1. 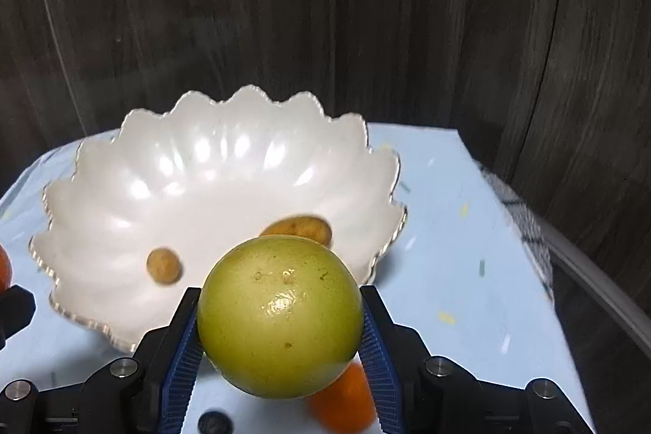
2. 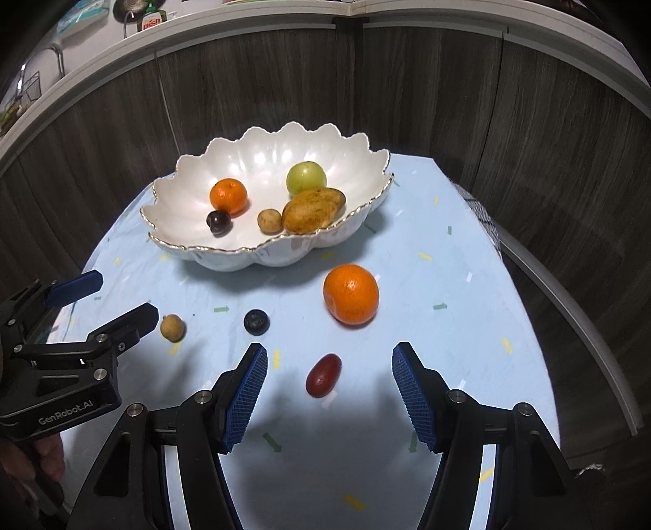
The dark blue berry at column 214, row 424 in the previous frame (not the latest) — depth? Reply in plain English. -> Close to 189 mm.
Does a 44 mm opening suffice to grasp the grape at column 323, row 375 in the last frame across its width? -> yes
